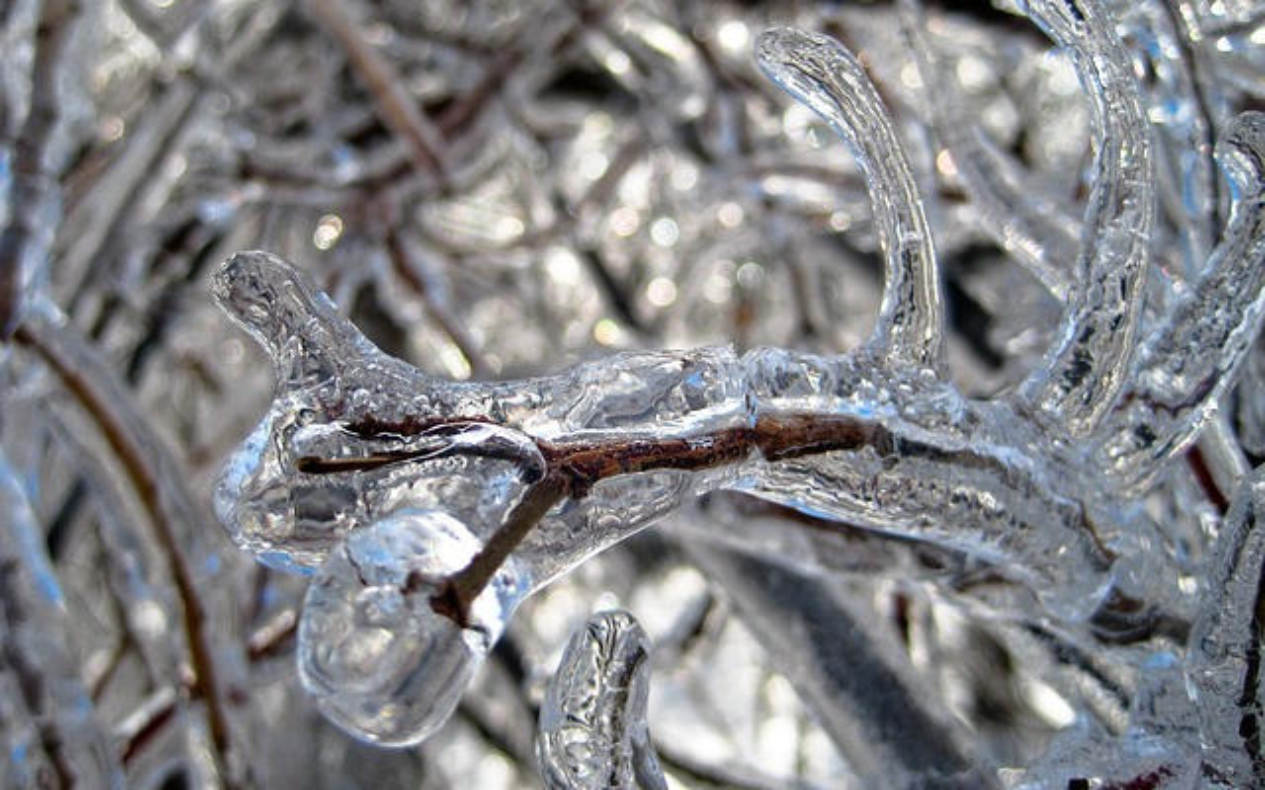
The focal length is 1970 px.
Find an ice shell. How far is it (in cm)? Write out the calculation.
Pixel: (398, 627)
Edge pixels: (350, 731), (447, 516)
Size in pixels = √((447 - 350)² + (731 - 516)²) = 236 px
Physical size ≈ 2.0 cm
Distance = focal length × physical size / size in pixels = 1970 × 2.0 / 236 = 16.7 cm
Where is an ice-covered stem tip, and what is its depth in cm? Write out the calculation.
Pixel: (886, 186)
Edge pixels: (807, 32), (941, 368)
Size in pixels = √((941 - 807)² + (368 - 32)²) = 362 px
Physical size ≈ 3.8 cm
Distance = focal length × physical size / size in pixels = 1970 × 3.8 / 362 = 20.7 cm
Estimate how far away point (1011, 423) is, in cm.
21.0
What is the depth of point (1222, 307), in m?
0.216
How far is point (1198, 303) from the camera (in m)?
0.217
